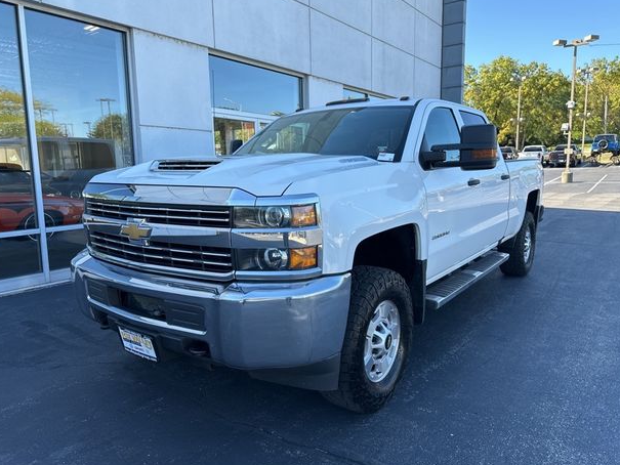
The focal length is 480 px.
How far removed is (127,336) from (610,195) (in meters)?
18.8

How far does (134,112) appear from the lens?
7.18m

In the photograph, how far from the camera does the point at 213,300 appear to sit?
7.87 feet

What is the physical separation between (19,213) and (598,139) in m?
50.0

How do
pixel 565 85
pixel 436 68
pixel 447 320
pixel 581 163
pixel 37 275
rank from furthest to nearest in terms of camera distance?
1. pixel 565 85
2. pixel 581 163
3. pixel 436 68
4. pixel 37 275
5. pixel 447 320

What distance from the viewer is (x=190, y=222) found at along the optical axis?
2.59 metres

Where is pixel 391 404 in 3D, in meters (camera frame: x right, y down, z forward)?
(0.54, 1.14, 3.20)

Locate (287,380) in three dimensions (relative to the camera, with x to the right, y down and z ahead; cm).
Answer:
(-12, 81, 264)

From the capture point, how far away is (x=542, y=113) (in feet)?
196

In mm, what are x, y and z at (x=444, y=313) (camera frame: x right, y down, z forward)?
(1394, 845, 5001)

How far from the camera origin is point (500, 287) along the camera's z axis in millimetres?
5963

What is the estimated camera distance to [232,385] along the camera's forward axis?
3.49 m

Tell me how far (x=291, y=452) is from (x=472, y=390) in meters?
1.40

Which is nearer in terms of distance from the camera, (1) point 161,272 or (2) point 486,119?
(1) point 161,272

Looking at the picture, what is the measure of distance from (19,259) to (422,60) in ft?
43.8

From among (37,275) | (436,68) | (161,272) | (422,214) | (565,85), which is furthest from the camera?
(565,85)

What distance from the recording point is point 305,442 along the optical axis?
2778 mm

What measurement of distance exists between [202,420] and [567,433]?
219 cm

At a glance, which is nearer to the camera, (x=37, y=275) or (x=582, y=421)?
(x=582, y=421)

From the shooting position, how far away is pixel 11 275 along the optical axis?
6087 millimetres

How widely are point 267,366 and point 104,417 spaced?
140cm

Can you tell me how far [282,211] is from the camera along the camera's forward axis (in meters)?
2.41

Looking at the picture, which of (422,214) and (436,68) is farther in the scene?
(436,68)
